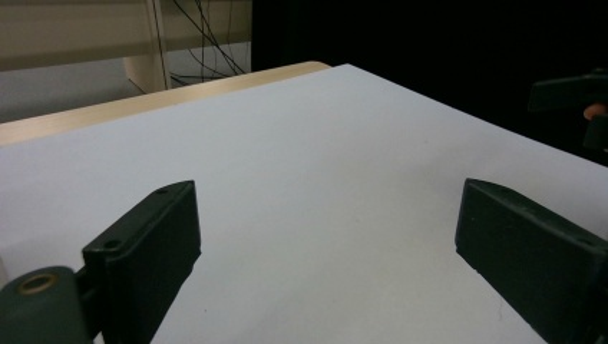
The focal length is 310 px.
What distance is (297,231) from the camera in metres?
0.303

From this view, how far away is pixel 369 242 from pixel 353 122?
23.6 cm

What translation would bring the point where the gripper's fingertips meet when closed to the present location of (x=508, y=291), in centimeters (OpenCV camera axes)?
(4.4, 2.4, -3.3)

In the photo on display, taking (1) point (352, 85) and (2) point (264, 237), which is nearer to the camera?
(2) point (264, 237)

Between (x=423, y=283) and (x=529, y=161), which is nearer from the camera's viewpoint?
(x=423, y=283)

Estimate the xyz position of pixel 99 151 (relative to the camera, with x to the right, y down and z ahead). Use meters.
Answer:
(-0.243, -0.025, 0.367)

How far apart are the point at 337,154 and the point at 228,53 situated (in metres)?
1.928

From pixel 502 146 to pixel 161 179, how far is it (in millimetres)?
477

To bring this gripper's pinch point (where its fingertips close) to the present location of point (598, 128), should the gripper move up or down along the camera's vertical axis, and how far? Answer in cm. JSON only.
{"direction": "up", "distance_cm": 3.5}

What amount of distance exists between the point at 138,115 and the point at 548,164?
1.931 ft

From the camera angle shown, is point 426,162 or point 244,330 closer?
point 244,330

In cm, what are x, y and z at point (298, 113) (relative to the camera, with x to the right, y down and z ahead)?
(-0.8, -9.2, 49.3)

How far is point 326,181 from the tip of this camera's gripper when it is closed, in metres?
0.254

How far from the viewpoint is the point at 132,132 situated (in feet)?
1.328

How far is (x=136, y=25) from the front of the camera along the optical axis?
1.605m

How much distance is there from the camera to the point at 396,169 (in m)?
0.397

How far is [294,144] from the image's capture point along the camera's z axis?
1.384 ft

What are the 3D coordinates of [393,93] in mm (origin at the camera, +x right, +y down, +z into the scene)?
(171, -151, 596)

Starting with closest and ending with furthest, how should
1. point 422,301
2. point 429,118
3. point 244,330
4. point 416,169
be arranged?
1. point 244,330
2. point 422,301
3. point 416,169
4. point 429,118

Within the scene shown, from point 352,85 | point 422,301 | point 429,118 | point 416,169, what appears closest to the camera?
point 422,301

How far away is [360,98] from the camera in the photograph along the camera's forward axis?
1.857 ft

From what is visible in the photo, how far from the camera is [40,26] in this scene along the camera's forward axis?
57.02 inches

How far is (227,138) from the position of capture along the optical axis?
0.417 meters

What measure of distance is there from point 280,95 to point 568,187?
0.437 m

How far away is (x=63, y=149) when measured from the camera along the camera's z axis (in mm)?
363

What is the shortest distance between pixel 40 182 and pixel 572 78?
50.7 cm

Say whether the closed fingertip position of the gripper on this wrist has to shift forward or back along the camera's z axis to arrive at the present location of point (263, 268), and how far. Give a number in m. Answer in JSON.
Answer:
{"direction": "forward", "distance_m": 0.153}
